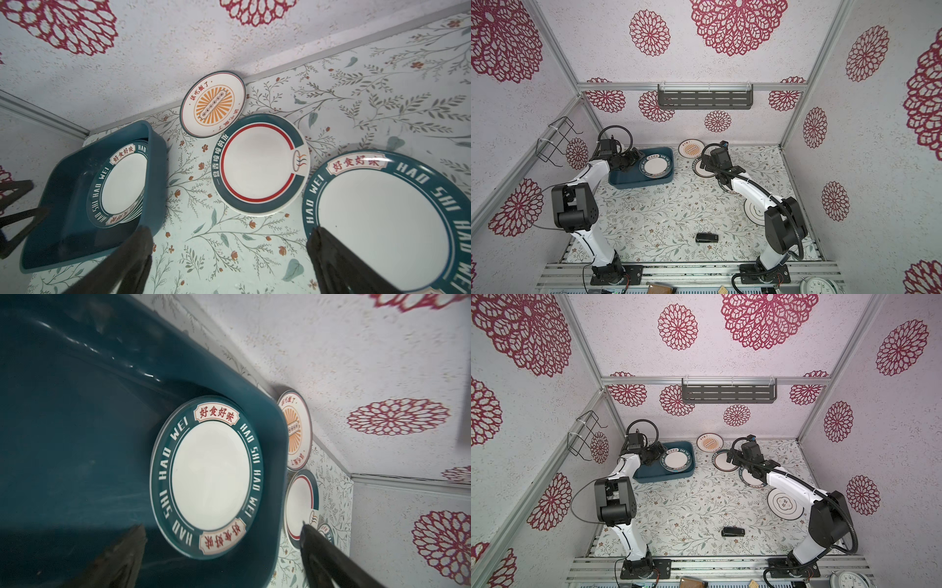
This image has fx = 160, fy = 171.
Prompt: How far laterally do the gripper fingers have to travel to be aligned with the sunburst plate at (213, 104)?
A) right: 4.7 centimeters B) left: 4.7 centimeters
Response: B) left: 4.7 centimeters

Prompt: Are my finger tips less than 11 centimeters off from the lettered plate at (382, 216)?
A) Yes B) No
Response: B) No

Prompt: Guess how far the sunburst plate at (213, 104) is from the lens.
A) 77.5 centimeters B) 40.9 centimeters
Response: B) 40.9 centimeters

